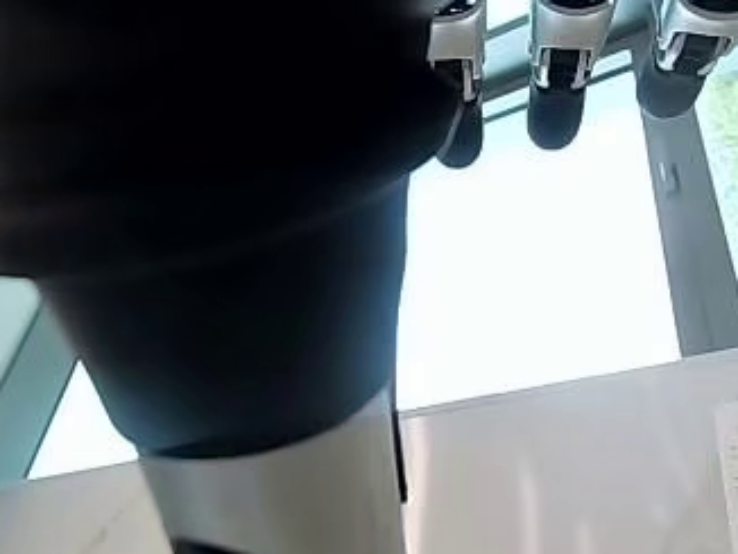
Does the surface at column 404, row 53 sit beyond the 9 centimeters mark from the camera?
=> no
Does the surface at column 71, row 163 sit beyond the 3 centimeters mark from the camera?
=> yes
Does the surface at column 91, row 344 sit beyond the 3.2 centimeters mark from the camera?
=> yes
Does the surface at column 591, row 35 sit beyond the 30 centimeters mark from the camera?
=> no
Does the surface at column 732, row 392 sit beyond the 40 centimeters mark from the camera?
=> yes
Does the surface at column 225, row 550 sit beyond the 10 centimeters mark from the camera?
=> no
